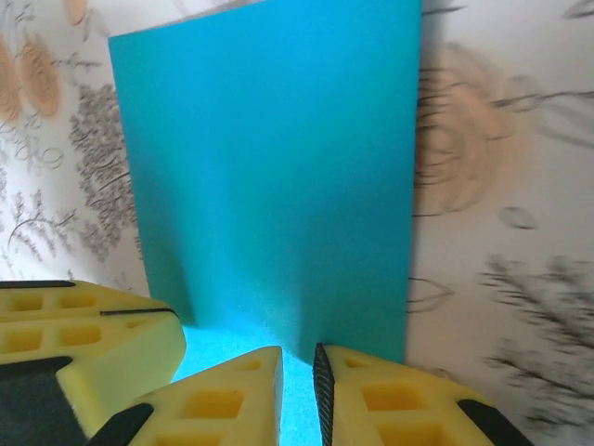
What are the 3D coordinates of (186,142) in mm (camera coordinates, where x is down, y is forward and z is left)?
(-22, 99, 31)

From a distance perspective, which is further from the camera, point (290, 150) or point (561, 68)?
point (290, 150)

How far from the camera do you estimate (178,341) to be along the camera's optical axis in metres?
0.114

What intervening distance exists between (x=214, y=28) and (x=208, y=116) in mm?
20

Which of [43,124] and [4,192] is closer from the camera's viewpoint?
[43,124]

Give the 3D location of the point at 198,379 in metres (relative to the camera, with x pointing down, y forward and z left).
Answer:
(0.031, 0.071, 0.020)

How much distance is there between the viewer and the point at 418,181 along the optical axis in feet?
0.217

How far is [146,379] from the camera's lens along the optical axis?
100 millimetres

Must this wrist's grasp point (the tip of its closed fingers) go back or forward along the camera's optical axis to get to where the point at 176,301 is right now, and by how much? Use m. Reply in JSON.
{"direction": "forward", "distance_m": 0.032}

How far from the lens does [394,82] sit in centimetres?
6.3

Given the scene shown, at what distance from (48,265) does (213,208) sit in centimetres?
14.3

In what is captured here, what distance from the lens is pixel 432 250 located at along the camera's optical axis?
2.69 inches

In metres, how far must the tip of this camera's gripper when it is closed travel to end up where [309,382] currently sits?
0.009

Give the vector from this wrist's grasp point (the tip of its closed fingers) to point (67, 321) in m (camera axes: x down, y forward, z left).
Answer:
(-0.009, 0.004, 0.064)

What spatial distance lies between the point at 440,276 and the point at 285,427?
7.3 cm

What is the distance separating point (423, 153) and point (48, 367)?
0.294ft

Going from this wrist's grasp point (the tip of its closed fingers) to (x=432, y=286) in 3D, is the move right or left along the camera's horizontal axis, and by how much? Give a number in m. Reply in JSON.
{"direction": "right", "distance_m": 0.025}

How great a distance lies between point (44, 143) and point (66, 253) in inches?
2.03

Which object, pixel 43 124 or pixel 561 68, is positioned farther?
pixel 43 124

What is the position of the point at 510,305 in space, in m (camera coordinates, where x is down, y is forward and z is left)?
(0.014, 0.063, -0.037)

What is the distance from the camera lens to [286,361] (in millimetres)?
101

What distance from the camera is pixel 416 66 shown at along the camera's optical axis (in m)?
0.060

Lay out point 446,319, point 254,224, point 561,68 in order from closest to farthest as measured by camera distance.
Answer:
1. point 561,68
2. point 446,319
3. point 254,224

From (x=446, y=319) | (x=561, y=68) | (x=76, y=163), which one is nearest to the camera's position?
(x=561, y=68)

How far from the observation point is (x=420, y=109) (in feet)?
0.205

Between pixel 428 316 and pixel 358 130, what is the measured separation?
3.9cm

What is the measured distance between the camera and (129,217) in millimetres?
128
